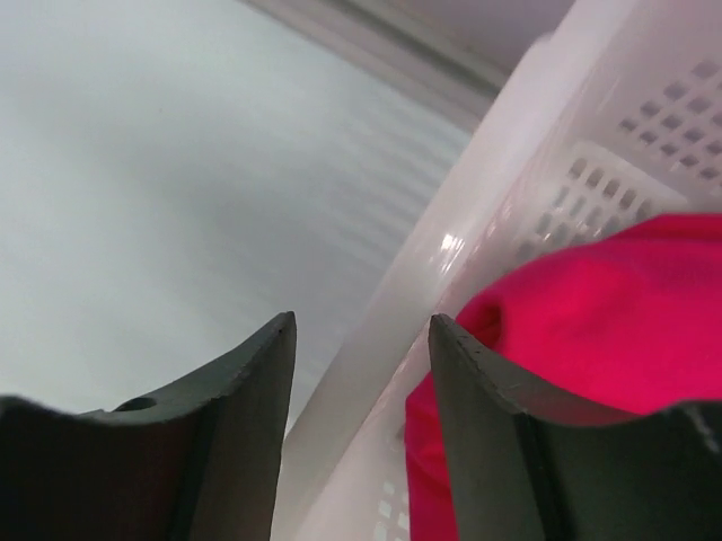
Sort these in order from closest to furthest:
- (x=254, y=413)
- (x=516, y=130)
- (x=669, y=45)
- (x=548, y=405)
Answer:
(x=548, y=405)
(x=254, y=413)
(x=516, y=130)
(x=669, y=45)

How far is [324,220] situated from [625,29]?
5.87 inches

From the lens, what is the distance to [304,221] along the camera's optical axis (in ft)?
0.76

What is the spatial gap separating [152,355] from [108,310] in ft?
0.11

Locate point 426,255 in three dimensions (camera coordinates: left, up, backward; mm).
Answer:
(-18, 5, -131)

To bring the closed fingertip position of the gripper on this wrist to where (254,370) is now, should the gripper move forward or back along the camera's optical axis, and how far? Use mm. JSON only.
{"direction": "back", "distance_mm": 53}

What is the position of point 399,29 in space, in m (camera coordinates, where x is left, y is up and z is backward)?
(-0.017, 0.126, -0.226)

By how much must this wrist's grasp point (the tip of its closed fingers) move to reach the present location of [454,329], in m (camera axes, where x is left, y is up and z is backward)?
(-0.026, 0.001, 0.023)

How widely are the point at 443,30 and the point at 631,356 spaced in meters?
0.17

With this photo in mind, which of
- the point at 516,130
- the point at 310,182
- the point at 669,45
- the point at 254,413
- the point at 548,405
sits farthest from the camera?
the point at 310,182

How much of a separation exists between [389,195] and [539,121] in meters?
0.11

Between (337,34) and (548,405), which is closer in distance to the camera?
(548,405)

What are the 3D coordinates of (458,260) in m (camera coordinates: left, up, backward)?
(-0.027, 0.004, -0.131)

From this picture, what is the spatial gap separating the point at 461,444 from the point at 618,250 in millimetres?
128

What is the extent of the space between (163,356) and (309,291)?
3.51 inches

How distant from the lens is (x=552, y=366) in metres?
0.17

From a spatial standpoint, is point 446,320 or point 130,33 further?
point 130,33

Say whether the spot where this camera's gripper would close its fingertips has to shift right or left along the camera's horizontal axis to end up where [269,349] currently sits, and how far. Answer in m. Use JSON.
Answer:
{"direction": "left", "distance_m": 0.023}

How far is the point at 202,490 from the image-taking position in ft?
0.22

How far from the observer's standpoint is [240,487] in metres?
0.09

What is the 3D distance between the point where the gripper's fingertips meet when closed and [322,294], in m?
0.09

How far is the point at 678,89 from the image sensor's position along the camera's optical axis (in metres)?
0.17

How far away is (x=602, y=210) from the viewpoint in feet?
0.72

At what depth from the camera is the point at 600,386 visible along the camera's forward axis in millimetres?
169

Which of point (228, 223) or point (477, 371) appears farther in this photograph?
point (228, 223)

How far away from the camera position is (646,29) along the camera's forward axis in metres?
0.14

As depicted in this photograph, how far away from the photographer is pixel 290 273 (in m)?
0.23
